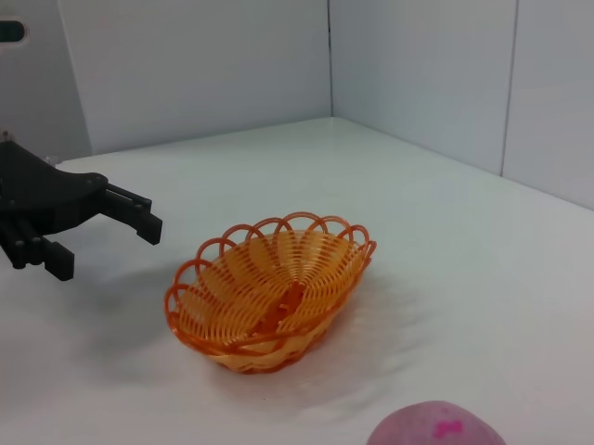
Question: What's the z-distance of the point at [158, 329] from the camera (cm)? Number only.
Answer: 40.2

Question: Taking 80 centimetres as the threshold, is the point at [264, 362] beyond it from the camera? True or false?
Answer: False.

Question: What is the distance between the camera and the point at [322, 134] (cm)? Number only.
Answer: 86.7

